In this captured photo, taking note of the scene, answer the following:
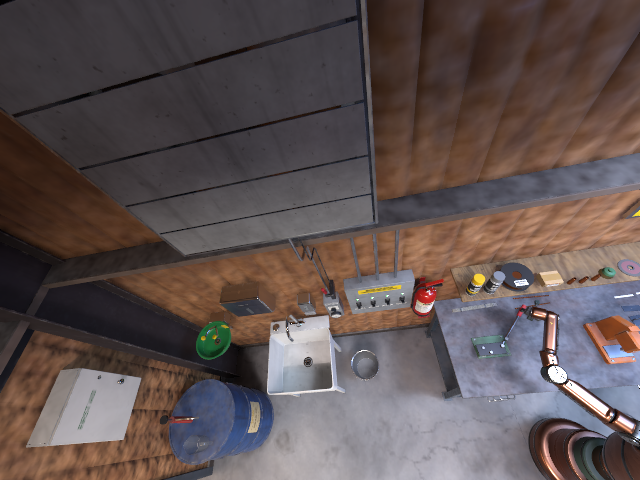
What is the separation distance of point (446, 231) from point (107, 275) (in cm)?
182.2

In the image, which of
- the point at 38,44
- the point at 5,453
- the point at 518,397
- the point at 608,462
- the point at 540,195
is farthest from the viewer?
the point at 518,397

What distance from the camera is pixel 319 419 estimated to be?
8.947ft

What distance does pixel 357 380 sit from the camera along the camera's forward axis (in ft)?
9.344

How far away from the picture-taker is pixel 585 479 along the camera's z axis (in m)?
1.814

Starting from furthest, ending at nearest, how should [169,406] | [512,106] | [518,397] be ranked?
[518,397] → [169,406] → [512,106]

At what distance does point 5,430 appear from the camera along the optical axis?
1.300 m

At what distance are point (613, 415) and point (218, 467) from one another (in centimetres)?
319.9

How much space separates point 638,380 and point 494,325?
0.828 meters

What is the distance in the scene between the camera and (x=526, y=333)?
6.569 feet

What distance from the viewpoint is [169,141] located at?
0.588 m

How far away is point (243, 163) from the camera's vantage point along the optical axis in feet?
2.128

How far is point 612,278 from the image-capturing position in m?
1.584

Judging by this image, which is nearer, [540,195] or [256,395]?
[540,195]

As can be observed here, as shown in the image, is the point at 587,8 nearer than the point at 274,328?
Yes

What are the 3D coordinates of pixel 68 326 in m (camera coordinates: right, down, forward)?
(-1.366, 0.470, 1.437)

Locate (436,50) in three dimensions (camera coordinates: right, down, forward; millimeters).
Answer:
(328, -533, 744)

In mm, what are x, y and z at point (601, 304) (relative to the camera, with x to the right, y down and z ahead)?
(2130, 488, 2002)

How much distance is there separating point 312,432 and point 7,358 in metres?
2.438

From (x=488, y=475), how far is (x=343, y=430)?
1263 mm

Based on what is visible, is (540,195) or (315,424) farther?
(315,424)

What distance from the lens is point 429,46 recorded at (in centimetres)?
73.6

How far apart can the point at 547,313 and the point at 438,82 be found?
1.693 meters
